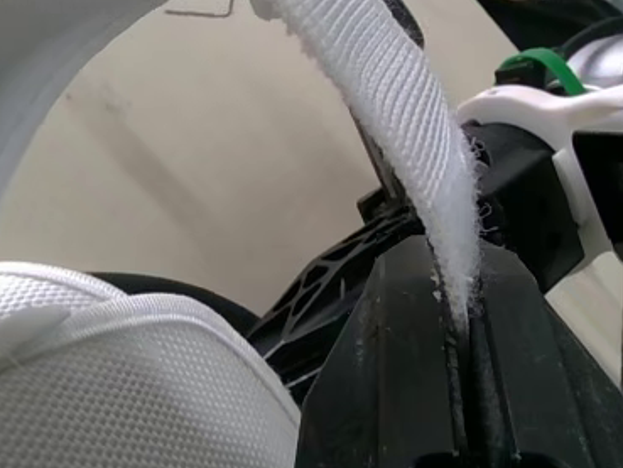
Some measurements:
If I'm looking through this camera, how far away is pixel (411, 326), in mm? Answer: About 69 millimeters from the camera.
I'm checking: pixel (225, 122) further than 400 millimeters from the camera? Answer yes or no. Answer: no
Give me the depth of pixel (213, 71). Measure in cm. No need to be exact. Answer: Around 27 centimeters.
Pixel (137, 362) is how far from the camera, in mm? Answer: 109 millimeters or so.
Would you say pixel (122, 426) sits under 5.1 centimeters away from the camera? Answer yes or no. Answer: no
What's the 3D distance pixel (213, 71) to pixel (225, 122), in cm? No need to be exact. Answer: Approximately 3 centimeters.
